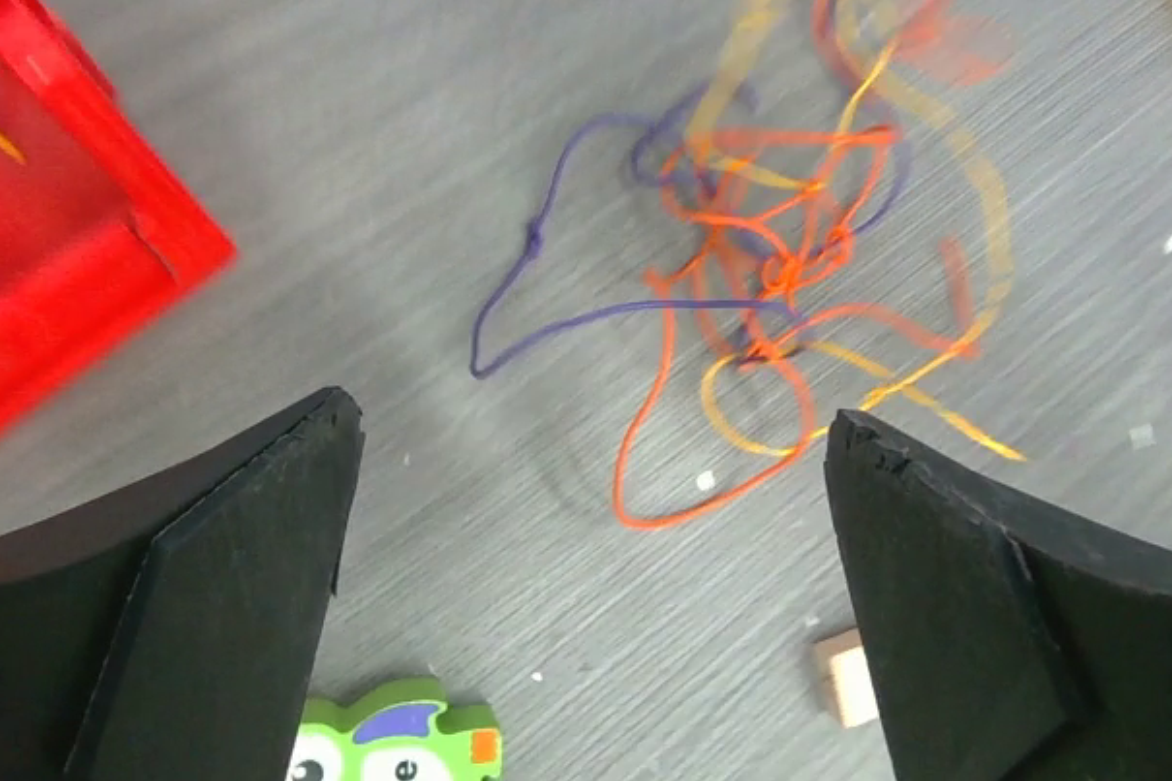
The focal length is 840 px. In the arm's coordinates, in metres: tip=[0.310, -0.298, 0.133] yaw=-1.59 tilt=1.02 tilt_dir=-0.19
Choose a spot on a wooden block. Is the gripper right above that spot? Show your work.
Wooden block: pixel (839, 652)
Going straight down, the gripper lands at: (495, 423)
Gap right in the image ≈ 0.114 m
Gap up in the image ≈ -0.075 m
Image right, in the arm's axes = (cos(yaw), sin(yaw)) = (cos(-1.59), sin(-1.59)) = (-0.019, -1.000)
Image up, in the arm's axes = (-sin(yaw), cos(yaw)) = (1.000, -0.019)
Move = gap right · image right + gap up · image up = 0.114 · (-0.019, -1.000) + (-0.075) · (1.000, -0.019) = (-0.077, -0.113) m
Target = tip + move = (0.310, -0.298) + (-0.077, -0.113) = (0.233, -0.411) m
Distance to move = √((-0.077)² + (-0.113)²) = 0.137 m
Lined up (within 0.02 m)? 0.137 ≥ 0.02, so no
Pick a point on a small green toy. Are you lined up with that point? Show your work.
Small green toy: pixel (388, 739)
Going straight down, the gripper lands at: (495, 423)
Gap right in the image ≈ -0.029 m
Gap up in the image ≈ -0.087 m
Image right, in the arm's axes = (cos(yaw), sin(yaw)) = (cos(-1.59), sin(-1.59)) = (-0.019, -1.000)
Image up, in the arm's axes = (-sin(yaw), cos(yaw)) = (1.000, -0.019)
Move = gap right · image right + gap up · image up = -0.029 · (-0.019, -1.000) + (-0.087) · (1.000, -0.019) = (-0.086, 0.031) m
Target = tip + move = (0.310, -0.298) + (-0.086, 0.031) = (0.224, -0.267) m
Distance to move = √((-0.086)² + 0.031²) = 0.091 m
Lined up (within 0.02 m)? 0.091 ≥ 0.02, so no
